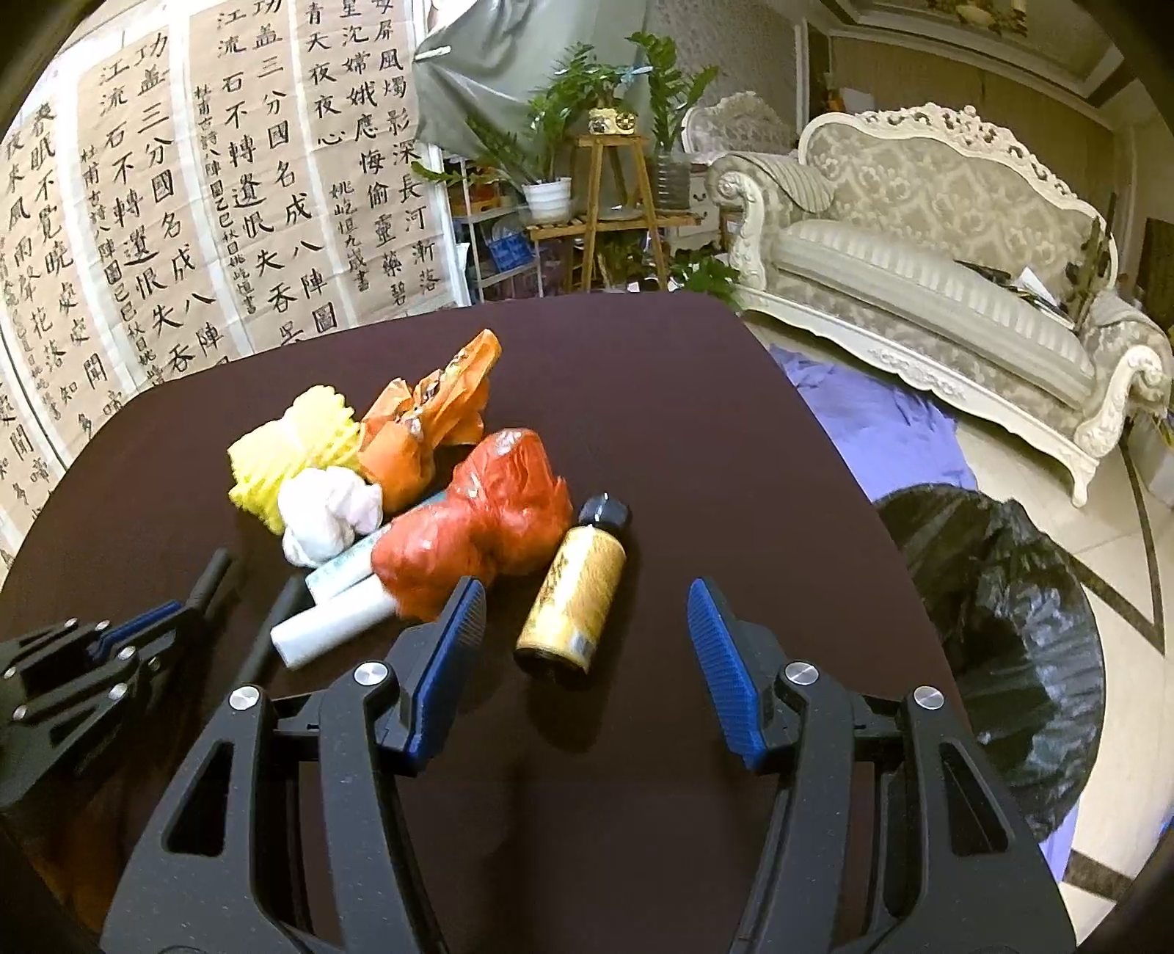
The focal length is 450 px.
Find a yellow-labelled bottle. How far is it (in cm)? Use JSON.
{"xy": [588, 566], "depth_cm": 14.6}
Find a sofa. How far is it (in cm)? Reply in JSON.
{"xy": [940, 287], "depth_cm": 99.4}
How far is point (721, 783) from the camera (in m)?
0.108
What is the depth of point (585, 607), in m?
0.136
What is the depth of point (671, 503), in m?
0.193
